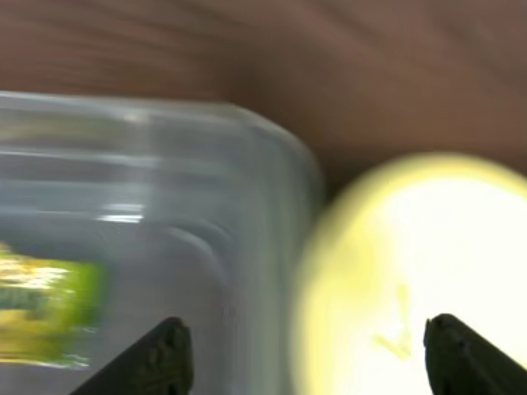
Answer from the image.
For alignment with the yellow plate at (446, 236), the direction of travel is right.
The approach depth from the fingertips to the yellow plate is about 5.4 inches.
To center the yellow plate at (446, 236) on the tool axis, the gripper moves 3.1 inches to the right and 2.5 inches down.
